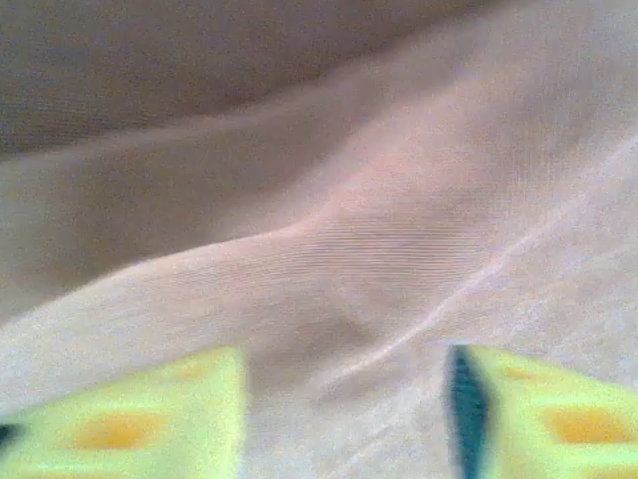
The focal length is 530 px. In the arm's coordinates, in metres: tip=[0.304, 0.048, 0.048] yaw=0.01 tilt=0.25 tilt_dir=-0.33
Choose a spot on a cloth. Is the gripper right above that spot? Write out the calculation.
Cloth: pixel (194, 147)
Spot straight below the gripper: (309, 235)
Error right in the picture ≈ -0.024 m
Error up in the picture ≈ 0.028 m
Picture right, in the arm's axes = (cos(yaw), sin(yaw)) = (cos(0.01), sin(0.01)) = (1.000, 0.010)
Picture up, in the arm's axes = (-sin(yaw), cos(yaw)) = (-0.010, 1.000)
Move = error right * picture right + error up * picture up = -0.024 * (1.000, 0.010) + 0.028 * (-0.010, 1.000) = (-0.024, 0.028) m
Target = tip + move = (0.304, 0.048) + (-0.024, 0.028) = (0.280, 0.076) m
Length of the move = sqrt((-0.024)^2 + 0.028^2) = 0.037 m
Lined up (within 0.02 m)? 0.037 >= 0.02, so no
